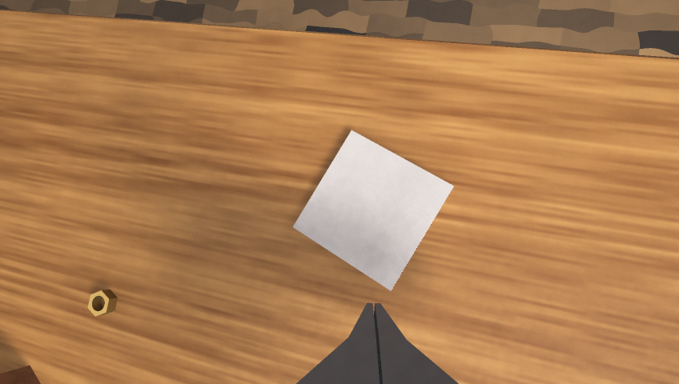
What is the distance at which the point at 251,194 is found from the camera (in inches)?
8.78

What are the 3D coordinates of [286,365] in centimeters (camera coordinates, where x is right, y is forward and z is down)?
(-2.7, 20.5, 8.9)

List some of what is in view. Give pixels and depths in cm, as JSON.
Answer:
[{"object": "tile", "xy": [372, 209], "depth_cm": 20.1}, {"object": "nut", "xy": [97, 302], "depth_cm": 23.1}]

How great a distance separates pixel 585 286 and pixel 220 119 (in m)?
0.208

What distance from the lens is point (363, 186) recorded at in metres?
0.204

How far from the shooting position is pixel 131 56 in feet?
0.837

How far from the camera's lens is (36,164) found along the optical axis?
0.259 metres

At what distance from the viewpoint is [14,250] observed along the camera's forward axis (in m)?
0.253

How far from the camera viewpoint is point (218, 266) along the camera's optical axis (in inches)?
8.70

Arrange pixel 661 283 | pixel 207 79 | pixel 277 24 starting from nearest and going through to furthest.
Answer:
pixel 661 283 → pixel 207 79 → pixel 277 24

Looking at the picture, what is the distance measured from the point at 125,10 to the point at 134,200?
1.383m

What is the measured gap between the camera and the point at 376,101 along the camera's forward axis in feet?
0.706

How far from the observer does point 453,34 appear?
1073 millimetres

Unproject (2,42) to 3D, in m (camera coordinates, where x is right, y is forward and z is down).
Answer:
(-0.239, 0.282, -0.106)

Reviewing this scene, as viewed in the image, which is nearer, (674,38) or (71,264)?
(71,264)

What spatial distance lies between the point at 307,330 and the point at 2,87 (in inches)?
10.59

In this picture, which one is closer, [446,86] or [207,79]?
[446,86]

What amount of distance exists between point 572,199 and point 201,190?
0.639ft
